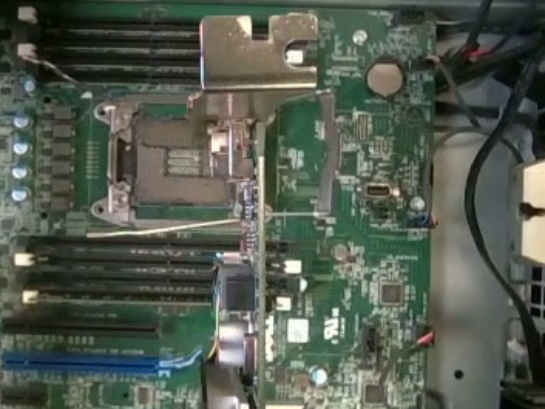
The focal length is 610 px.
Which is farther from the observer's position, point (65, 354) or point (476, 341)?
point (476, 341)

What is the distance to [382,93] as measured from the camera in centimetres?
35.4

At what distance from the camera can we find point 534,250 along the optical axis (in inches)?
11.06

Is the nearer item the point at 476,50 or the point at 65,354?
the point at 65,354

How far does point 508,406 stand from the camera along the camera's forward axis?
0.31 m

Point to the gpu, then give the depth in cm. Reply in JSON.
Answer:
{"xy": [232, 320], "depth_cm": 14.7}

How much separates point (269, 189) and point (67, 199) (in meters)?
0.11

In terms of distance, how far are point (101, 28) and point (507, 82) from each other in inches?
9.24

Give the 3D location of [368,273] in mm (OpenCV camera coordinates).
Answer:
(53, 40, 354)

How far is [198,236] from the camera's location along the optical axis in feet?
1.12

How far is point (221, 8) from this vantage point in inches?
13.79

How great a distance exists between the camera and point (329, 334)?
34.9cm

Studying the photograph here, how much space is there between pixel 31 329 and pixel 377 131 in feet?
0.74

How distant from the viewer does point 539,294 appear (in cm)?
36.0

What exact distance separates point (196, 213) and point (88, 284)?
73mm

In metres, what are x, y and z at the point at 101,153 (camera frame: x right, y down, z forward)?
(-0.097, -0.029, 0.338)

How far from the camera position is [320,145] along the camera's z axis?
1.161 feet
